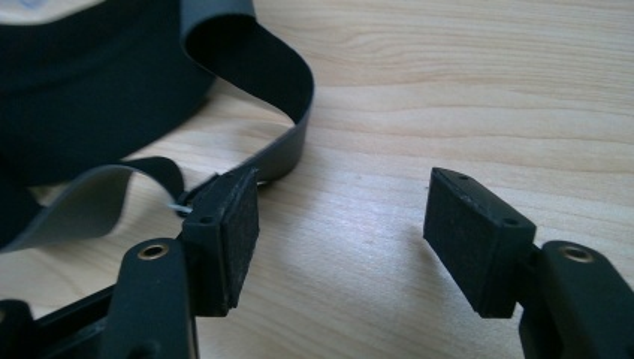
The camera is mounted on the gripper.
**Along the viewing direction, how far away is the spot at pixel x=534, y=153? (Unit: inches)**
5 inches

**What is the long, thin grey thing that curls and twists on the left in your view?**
It is a flat fabric-like strap or band.

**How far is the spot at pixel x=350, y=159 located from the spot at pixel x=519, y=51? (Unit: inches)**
4 inches

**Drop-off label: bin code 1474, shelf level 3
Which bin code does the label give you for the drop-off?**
The label gives bin code 1474.

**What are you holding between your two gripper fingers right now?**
Nothing, the gap is empty

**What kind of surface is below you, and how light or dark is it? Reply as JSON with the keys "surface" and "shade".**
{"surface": "wood-grain surface", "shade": "light"}

